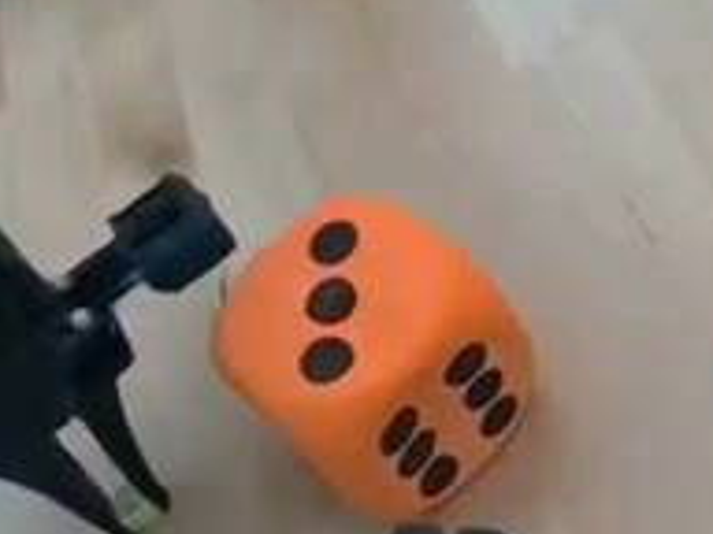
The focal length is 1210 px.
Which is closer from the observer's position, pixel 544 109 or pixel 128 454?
pixel 128 454

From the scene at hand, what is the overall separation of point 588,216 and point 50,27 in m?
0.33

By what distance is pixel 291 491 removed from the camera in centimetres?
44.3

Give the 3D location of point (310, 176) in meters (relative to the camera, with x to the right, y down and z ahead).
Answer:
(-0.020, -0.038, 0.522)

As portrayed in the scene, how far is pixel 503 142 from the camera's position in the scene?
0.49 metres

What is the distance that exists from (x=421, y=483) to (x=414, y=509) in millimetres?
14

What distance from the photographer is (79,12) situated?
64.7cm

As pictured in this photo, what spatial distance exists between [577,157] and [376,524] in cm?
16.3

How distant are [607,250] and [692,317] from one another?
0.04 metres

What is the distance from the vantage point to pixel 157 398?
1.609 ft

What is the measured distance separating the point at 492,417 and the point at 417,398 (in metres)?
0.04

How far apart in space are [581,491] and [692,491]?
3.7 cm

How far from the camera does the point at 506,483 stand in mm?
411

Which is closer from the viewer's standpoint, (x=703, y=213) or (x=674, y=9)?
(x=703, y=213)

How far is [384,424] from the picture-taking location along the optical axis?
1.190 feet

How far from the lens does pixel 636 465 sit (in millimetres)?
397

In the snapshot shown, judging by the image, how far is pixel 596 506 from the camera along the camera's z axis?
0.40 m

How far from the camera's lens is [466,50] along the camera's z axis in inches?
20.67

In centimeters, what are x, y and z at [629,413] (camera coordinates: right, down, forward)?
(9.3, 5.0, 40.8)

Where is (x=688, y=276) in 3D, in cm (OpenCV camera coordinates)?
(11.7, 0.4, 42.7)
